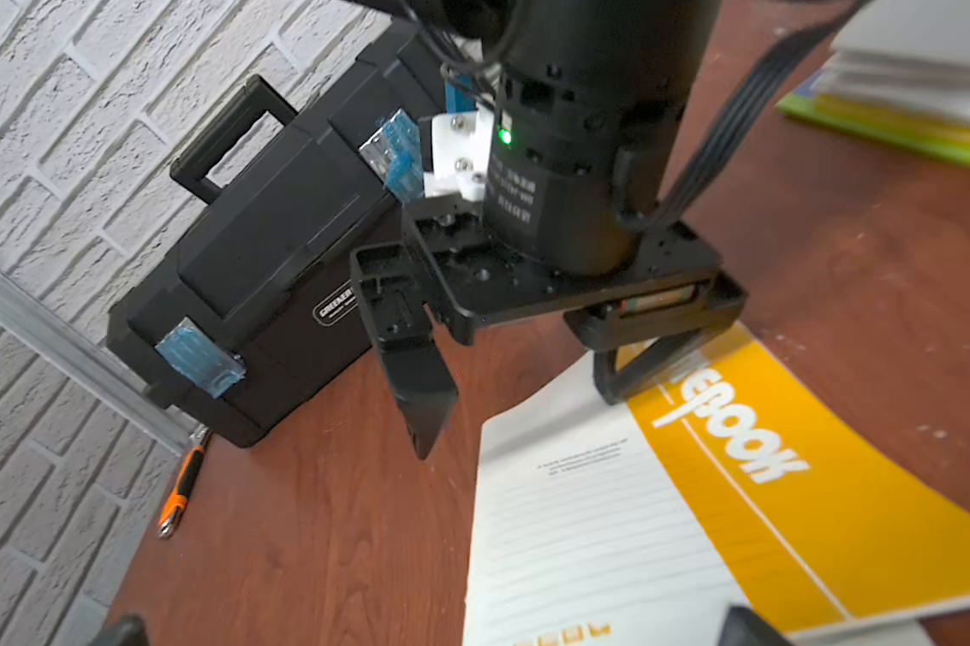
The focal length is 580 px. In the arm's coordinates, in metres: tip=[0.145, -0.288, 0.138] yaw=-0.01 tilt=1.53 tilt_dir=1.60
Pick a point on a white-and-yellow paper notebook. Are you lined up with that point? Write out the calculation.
White-and-yellow paper notebook: pixel (651, 528)
Where the gripper would land if it went straight down: below the picture
Offset right in the picture ≈ 0.010 m
Offset up in the picture ≈ 0.095 m
Picture right, in the arm's axes = (cos(yaw), sin(yaw)) = (cos(-0.01), sin(-0.01)) = (1.000, -0.010)
Picture up, in the arm's axes = (-sin(yaw), cos(yaw)) = (0.010, 1.000)
Move = offset right × picture right + offset up × picture up = 0.010 × (1.000, -0.010) + 0.095 × (0.010, 1.000) = (0.011, 0.095) m
Goal = tip + move = (0.145, -0.288) + (0.011, 0.095) = (0.156, -0.193) m
Length of the move = √(0.011² + 0.095²) = 0.096 m
Lined up (within 0.02 m)? 0.096 ≥ 0.02, so no
